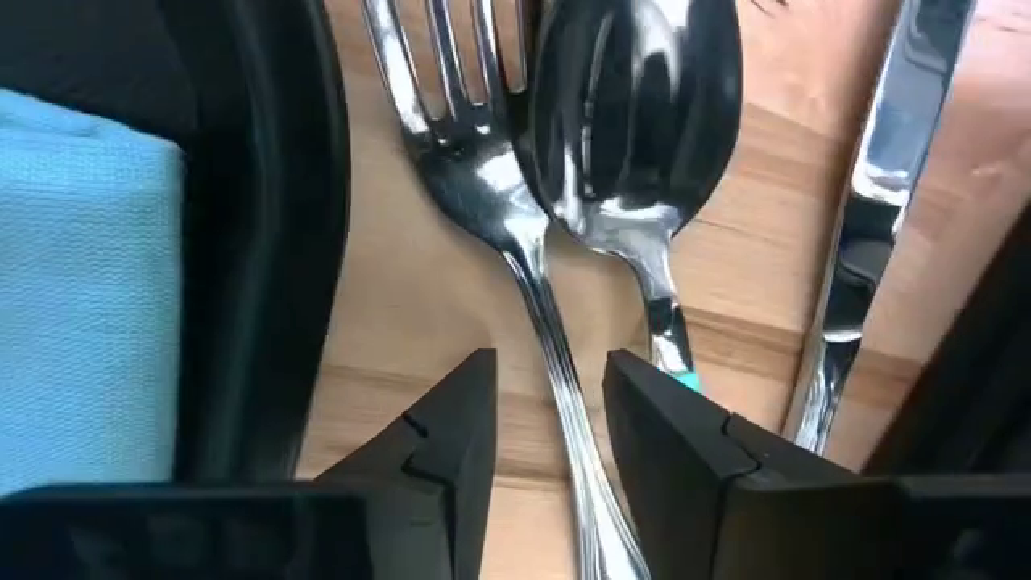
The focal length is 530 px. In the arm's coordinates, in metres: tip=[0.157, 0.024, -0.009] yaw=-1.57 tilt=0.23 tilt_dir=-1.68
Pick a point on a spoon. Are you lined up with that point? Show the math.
Spoon: pixel (635, 97)
Spot straight below the gripper: (562, 374)
Gap right in the picture ≈ 0.011 m
Gap up in the picture ≈ 0.055 m
Picture right, in the arm's axes = (cos(yaw), sin(yaw)) = (cos(-1.57), sin(-1.57)) = (0.001, -1.000)
Picture up, in the arm's axes = (-sin(yaw), cos(yaw)) = (1.000, 0.001)
Move = gap right * picture right + gap up * picture up = 0.011 * (0.001, -1.000) + 0.055 * (1.000, 0.001) = (0.055, -0.011) m
New position = tip + move = (0.157, 0.024) + (0.055, -0.011) = (0.212, 0.013) m
Length of the move = sqrt(0.055^2 + (-0.011)^2) = 0.056 m
Lined up (within 0.02 m)? 0.056 >= 0.02, so no
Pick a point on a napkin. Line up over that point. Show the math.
Napkin: pixel (81, 276)
Spot straight below the gripper: (562, 374)
Gap right in the picture ≈ -0.077 m
Gap up in the picture ≈ 0.031 m
Picture right, in the arm's axes = (cos(yaw), sin(yaw)) = (cos(-1.57), sin(-1.57)) = (0.001, -1.000)
Picture up, in the arm's axes = (-sin(yaw), cos(yaw)) = (1.000, 0.001)
Move = gap right * picture right + gap up * picture up = -0.077 * (0.001, -1.000) + 0.031 * (1.000, 0.001) = (0.031, 0.077) m
New position = tip + move = (0.157, 0.024) + (0.031, 0.077) = (0.188, 0.101) m
Length of the move = sqrt(0.031^2 + 0.077^2) = 0.083 m
Lined up to begin with (within 0.02 m)? 0.083 >= 0.02, so no
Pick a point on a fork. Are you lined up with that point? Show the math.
Fork: pixel (467, 161)
Spot straight below the gripper: (562, 374)
Gap right in the picture ≈ -0.018 m
Gap up in the picture ≈ 0.044 m
Picture right, in the arm's axes = (cos(yaw), sin(yaw)) = (cos(-1.57), sin(-1.57)) = (0.001, -1.000)
Picture up, in the arm's axes = (-sin(yaw), cos(yaw)) = (1.000, 0.001)
Move = gap right * picture right + gap up * picture up = -0.018 * (0.001, -1.000) + 0.044 * (1.000, 0.001) = (0.044, 0.018) m
New position = tip + move = (0.157, 0.024) + (0.044, 0.018) = (0.201, 0.042) m
Length of the move = sqrt(0.044^2 + 0.018^2) = 0.048 m
Lined up (within 0.02 m)? 0.048 >= 0.02, so no
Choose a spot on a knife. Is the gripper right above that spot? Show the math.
Knife: pixel (872, 161)
Spot straight below the gripper: (562, 374)
Gap right in the picture ≈ 0.066 m
Gap up in the picture ≈ 0.042 m
Picture right, in the arm's axes = (cos(yaw), sin(yaw)) = (cos(-1.57), sin(-1.57)) = (0.001, -1.000)
Picture up, in the arm's axes = (-sin(yaw), cos(yaw)) = (1.000, 0.001)
Move = gap right * picture right + gap up * picture up = 0.066 * (0.001, -1.000) + 0.042 * (1.000, 0.001) = (0.042, -0.066) m
New position = tip + move = (0.157, 0.024) + (0.042, -0.066) = (0.199, -0.042) m
Length of the move = sqrt(0.042^2 + (-0.066)^2) = 0.078 m
Lined up (within 0.02 m)? 0.078 >= 0.02, so no
